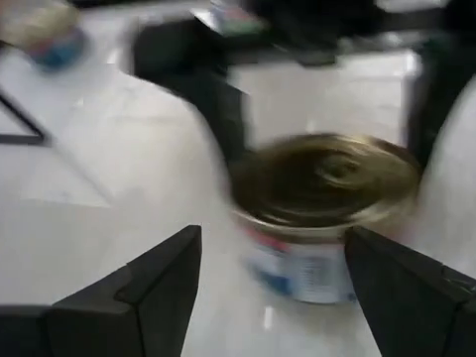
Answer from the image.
Compute the lateral displacement of the can @ x=322, y=183 from the center of the fingertips. (in cm)
2.5 right
Find how much the can @ x=322, y=183 is above or below the end effector axis, per the wrist camera. (in cm)
0.5 up
Distance the end effector must still advance to come level with the can @ x=322, y=183? (in cm) Number only.
4.1
